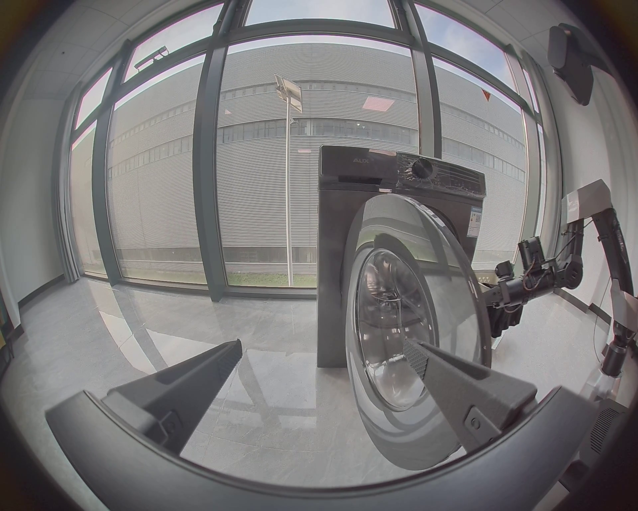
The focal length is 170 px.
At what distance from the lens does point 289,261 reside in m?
1.207

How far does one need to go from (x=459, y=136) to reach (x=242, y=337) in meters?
1.998

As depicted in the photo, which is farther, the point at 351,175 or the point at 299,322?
the point at 299,322

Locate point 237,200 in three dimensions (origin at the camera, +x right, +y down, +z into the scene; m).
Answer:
(-0.546, -0.372, 1.079)

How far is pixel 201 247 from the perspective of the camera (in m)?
1.012

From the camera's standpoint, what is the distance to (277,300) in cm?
120.4

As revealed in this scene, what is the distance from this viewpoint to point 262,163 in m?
1.010

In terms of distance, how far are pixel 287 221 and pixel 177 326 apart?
3.203 ft

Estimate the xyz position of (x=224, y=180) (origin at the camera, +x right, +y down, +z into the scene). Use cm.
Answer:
(-63.9, -50.8, 103.5)

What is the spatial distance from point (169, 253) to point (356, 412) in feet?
5.371

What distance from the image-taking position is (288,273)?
1.238 meters

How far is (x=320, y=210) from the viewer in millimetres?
461

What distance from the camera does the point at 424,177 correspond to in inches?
16.56

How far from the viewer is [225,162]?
0.996 meters

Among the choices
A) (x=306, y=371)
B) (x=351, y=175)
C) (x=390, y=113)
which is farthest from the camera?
(x=390, y=113)

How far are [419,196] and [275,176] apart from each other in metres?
0.889

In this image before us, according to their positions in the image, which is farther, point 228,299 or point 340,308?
point 228,299
